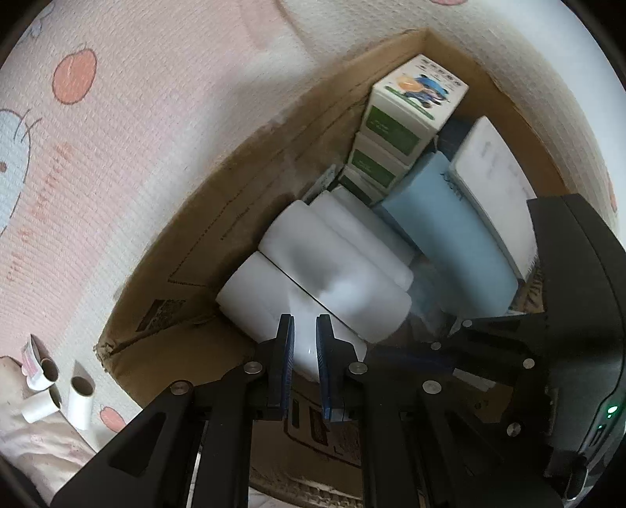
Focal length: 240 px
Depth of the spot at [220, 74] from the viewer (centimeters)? It's about 23.1 centimeters away.
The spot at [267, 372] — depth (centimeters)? It's roughly 7.8 centimeters from the lens.
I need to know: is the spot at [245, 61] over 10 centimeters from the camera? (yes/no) yes
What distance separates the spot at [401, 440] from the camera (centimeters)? 4.7 centimeters, roughly.
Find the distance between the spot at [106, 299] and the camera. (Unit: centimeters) 22.9 centimeters or so.
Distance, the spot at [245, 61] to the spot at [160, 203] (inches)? About 8.7 inches, straight-line.
